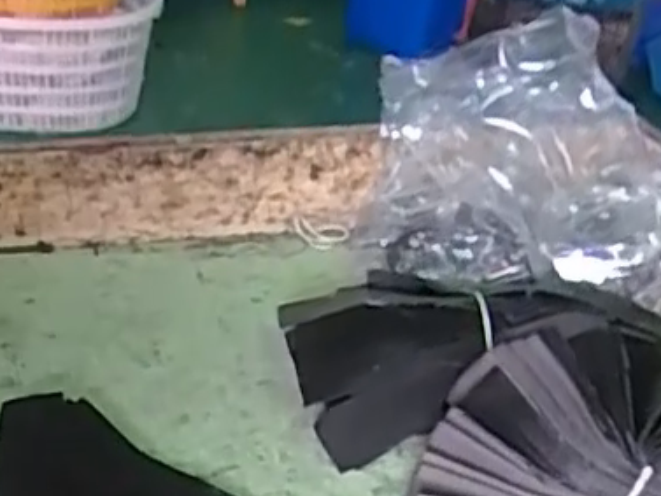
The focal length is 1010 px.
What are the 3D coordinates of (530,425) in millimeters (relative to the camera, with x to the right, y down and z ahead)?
(95, 85, 487)

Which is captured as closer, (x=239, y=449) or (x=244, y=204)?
(x=239, y=449)

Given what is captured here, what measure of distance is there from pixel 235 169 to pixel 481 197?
0.528ft

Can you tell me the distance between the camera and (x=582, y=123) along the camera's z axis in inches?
28.34

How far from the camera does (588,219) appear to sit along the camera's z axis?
2.095ft

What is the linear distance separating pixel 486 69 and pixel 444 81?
32mm

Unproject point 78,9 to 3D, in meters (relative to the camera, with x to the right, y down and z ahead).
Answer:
(-0.658, -0.616, 2.646)

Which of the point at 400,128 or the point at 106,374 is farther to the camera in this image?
the point at 400,128

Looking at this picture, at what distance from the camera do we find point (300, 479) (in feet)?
1.62

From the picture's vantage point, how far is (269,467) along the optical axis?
0.50 meters

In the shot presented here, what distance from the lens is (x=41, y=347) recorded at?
0.56 m

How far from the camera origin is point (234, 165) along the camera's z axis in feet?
2.20

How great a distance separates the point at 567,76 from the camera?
27.77 inches

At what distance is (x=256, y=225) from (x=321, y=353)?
0.592 feet

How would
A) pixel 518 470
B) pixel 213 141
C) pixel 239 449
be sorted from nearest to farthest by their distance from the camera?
pixel 518 470 → pixel 239 449 → pixel 213 141

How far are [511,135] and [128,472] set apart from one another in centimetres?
36.4

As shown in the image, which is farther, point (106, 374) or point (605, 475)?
point (106, 374)

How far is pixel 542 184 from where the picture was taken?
0.66m

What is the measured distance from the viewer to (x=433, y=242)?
673mm

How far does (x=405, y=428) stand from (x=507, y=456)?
68mm

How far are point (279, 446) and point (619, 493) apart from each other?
165 mm

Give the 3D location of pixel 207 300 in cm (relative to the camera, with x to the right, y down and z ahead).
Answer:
(-7.7, 3.3, 62.3)

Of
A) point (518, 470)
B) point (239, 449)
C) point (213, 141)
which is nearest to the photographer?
point (518, 470)
